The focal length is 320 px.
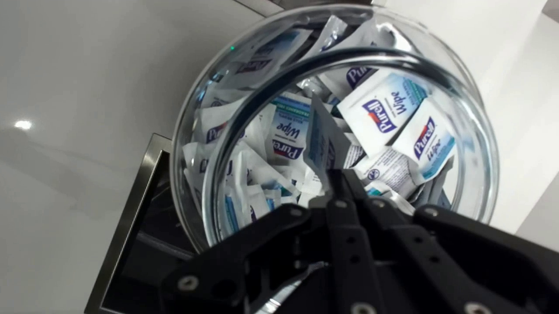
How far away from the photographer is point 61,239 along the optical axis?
421mm

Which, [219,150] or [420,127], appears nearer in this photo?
[219,150]

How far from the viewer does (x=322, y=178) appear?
0.185 m

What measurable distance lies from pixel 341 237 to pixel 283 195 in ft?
0.412

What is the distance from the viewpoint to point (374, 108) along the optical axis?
205mm

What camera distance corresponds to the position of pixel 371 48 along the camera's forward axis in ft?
0.490

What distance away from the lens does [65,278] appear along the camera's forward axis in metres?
0.437

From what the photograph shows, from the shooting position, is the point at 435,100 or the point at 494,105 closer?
the point at 435,100

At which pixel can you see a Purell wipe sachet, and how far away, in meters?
[322, 140], 0.185 meters

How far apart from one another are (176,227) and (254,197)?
26.4cm

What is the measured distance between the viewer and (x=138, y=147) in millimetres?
398

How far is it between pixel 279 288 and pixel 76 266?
0.434m

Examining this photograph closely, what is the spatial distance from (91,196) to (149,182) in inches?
3.04

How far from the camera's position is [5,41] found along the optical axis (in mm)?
353

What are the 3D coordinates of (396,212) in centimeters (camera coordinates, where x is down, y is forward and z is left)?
(2.1, 12.4, -4.4)

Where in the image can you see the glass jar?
(371, 56)

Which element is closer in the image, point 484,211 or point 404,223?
point 404,223

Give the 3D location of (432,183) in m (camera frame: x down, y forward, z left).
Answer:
(0.019, 0.244, -0.114)

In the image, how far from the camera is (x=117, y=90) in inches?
14.89
